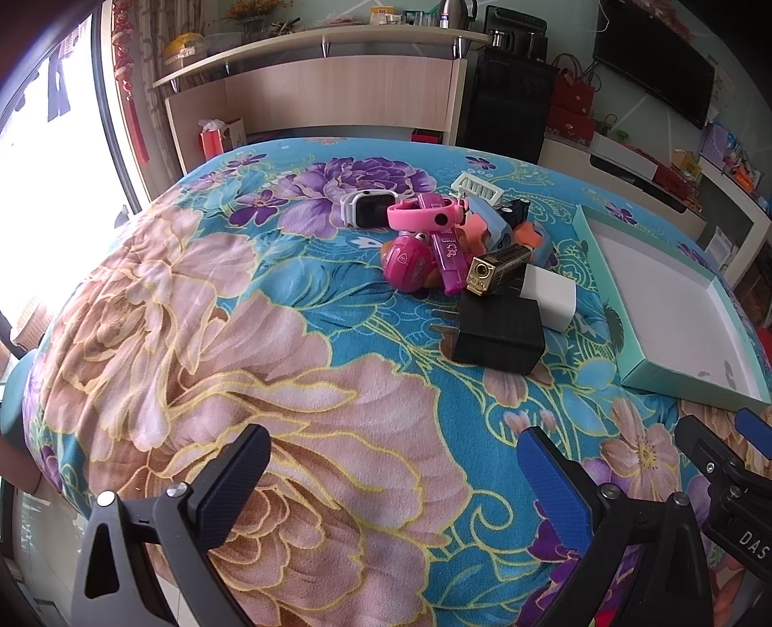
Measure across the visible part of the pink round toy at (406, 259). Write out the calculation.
Physical size: about 2.9 cm
Opposite edges: (390, 249), (429, 273)
Size in pixels = sqrt((429 - 390)^2 + (273 - 249)^2) = 46 px
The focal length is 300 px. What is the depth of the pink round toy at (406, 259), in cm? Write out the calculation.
Distance from the camera = focal length * physical size / size in pixels = 300 * 2.9 / 46 = 18.9 cm
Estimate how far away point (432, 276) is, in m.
0.190
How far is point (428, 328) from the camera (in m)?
0.186
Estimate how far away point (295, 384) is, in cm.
15.9
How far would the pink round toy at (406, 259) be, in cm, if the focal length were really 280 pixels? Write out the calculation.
Distance from the camera = focal length * physical size / size in pixels = 280 * 2.9 / 46 = 17.7 cm
